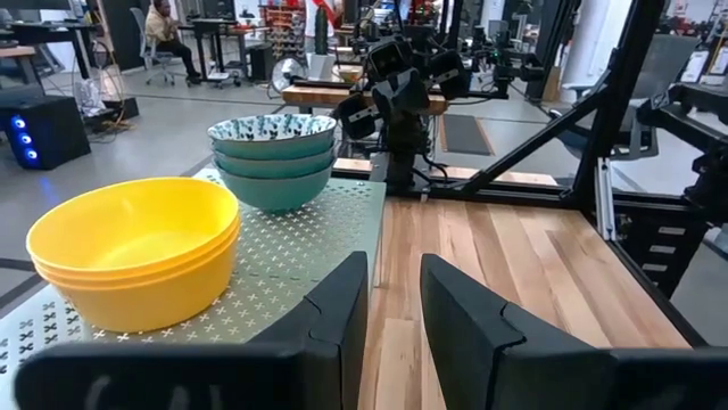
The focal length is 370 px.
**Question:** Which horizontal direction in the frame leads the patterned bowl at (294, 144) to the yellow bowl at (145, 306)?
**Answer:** Left

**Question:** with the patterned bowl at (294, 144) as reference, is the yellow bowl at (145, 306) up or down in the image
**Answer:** Down

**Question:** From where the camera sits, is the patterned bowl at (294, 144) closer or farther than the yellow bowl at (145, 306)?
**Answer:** Farther

